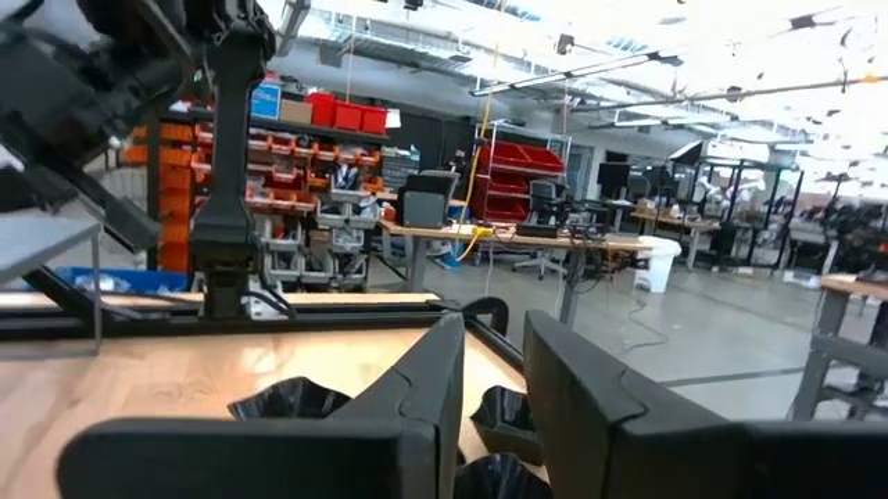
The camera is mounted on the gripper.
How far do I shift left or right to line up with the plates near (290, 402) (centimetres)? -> 16.0 to the left
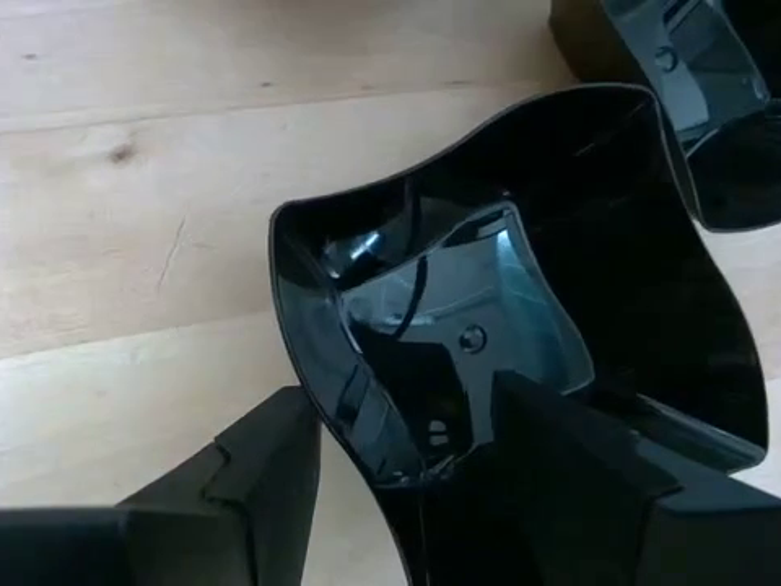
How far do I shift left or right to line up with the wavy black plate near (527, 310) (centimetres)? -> 3.3 to the right
